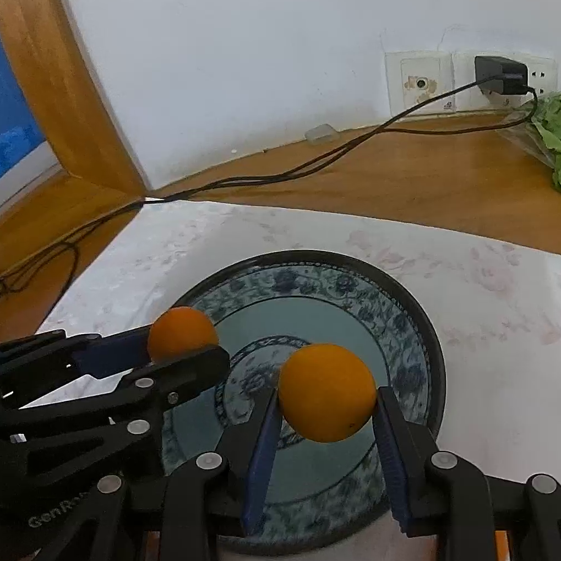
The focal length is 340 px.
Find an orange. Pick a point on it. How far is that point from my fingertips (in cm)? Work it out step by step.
Where the fingertips would meet: pixel (331, 404), depth ≈ 12.9 cm
Orange: pixel (326, 388), depth ≈ 10.4 cm
Ahead = object depth - fingertip depth = 10.4 - 12.9 = -2.5 cm
Right of the fingertips ≈ -0.2 cm
Down from the fingertips ≈ -1.2 cm
Straight-line distance = √(ahead² + right² + down²) = √((-2.5)² + (-0.2)² + (-1.2)²) = 2.8 cm
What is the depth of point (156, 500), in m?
0.06
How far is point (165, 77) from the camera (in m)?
0.29
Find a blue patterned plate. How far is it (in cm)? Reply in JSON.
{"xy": [274, 304], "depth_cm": 21.2}
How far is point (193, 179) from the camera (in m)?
0.38
